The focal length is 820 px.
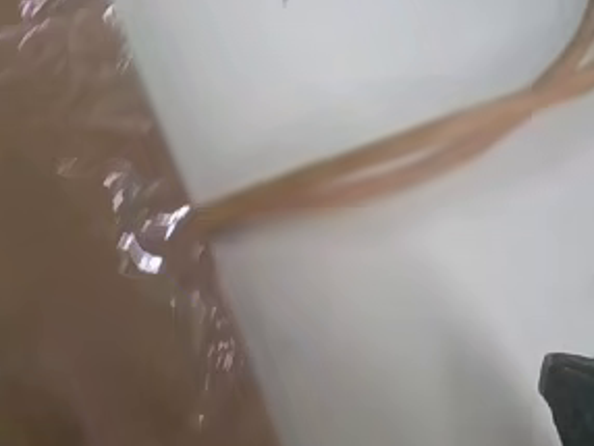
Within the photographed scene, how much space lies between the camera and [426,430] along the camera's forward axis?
140mm

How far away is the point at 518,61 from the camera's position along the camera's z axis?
6.29 inches

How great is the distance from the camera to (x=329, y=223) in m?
0.152

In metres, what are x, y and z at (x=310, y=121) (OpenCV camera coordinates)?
(0.002, -0.019, 0.159)

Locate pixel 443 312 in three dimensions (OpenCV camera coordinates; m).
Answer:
(0.025, 0.016, 0.147)

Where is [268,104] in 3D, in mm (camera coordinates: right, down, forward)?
(-6, -22, 160)

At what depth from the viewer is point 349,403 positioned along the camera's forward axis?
5.58 inches

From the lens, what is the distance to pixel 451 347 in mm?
145

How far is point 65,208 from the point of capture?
0.125m

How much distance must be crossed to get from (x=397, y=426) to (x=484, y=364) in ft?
0.060

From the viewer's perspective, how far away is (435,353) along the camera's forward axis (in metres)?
0.144

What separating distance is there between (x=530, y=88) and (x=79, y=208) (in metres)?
0.084

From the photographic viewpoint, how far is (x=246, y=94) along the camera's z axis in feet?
0.530

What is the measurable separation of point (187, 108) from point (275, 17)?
0.025 meters

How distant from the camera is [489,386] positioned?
0.468 feet
